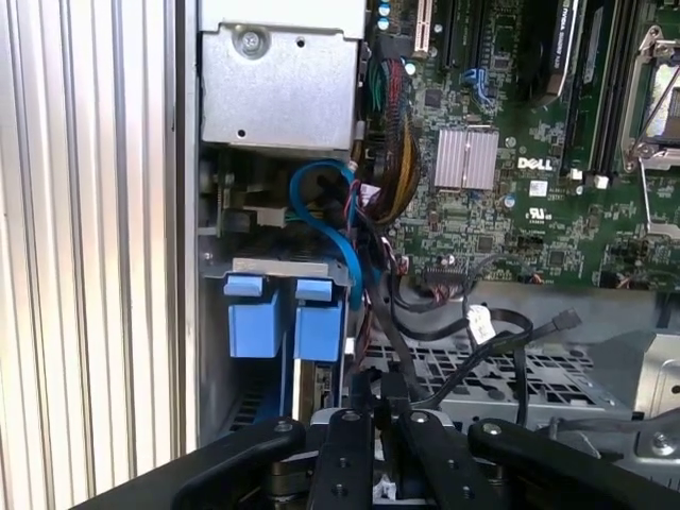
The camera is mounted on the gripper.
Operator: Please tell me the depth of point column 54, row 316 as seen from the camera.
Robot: 36.4 cm.
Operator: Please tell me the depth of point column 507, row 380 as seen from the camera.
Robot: 29.8 cm.
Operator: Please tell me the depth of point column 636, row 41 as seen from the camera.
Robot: 29.3 cm.
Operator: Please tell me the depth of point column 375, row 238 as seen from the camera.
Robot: 24.9 cm.
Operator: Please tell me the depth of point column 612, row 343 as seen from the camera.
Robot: 28.9 cm.
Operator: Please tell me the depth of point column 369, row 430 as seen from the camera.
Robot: 10.9 cm.
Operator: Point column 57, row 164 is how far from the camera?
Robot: 34.1 cm.
